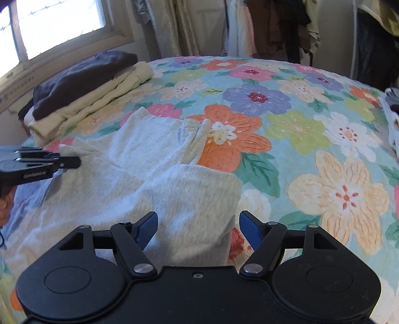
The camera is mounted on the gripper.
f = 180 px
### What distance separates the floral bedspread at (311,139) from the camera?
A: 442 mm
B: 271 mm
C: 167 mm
B

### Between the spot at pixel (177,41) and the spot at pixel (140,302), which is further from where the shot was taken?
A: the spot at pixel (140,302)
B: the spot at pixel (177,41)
B

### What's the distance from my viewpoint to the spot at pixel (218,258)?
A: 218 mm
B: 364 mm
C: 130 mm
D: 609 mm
C

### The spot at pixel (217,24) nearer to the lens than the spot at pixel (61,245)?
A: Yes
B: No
B

